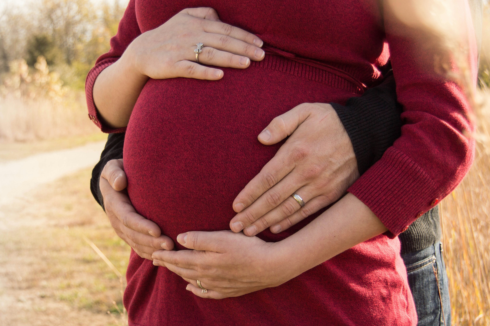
Input: Checking: how far is the ribbed sweater cuff located at (395, 190) from my camera right now?
a) 56.9 centimetres
b) 115.4 centimetres
Output: a
Input: Jaw opening for the ribbed sweater cuff located at (395, 190)?
a) 8.5 centimetres
b) 4.4 centimetres
Output: a
